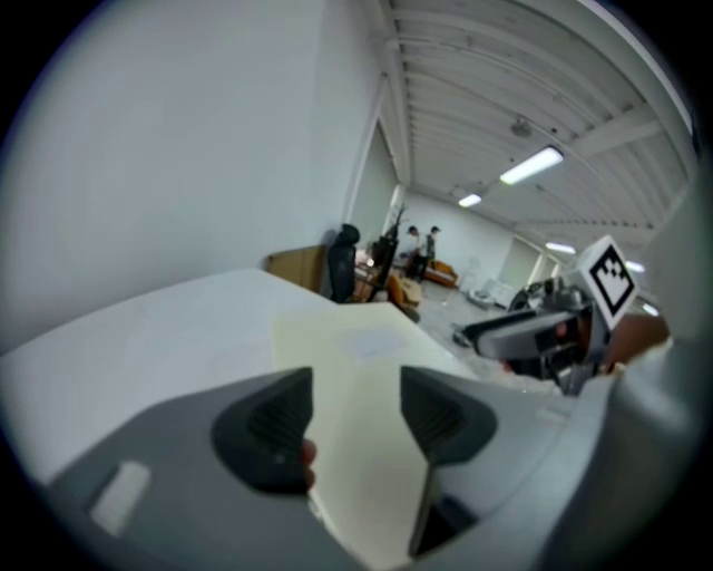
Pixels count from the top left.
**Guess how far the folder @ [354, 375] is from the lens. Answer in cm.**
The camera is 17.5 cm from the folder @ [354, 375].

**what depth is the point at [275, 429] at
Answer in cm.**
The point at [275, 429] sits about 5.5 cm away.

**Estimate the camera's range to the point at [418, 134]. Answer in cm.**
Roughly 203.4 cm from the viewpoint.

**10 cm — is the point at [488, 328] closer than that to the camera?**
No.

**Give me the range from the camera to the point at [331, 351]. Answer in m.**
0.200 m or so.

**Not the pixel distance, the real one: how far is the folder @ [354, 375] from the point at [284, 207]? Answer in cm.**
About 82.1 cm apart.

